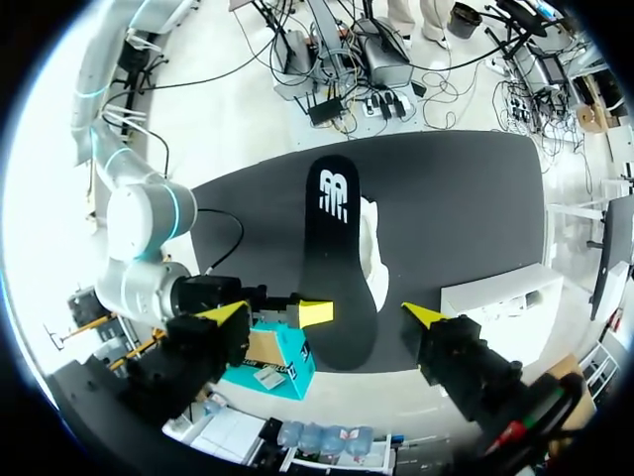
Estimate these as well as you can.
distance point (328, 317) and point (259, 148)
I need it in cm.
About 139.4 centimeters
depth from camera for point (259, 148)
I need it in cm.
About 134.0 centimeters
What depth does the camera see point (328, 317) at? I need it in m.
About 0.216 meters
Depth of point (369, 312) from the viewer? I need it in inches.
About 8.7 inches
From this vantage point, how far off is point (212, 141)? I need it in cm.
About 144.2 centimeters
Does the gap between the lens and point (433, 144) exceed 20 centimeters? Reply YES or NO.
YES
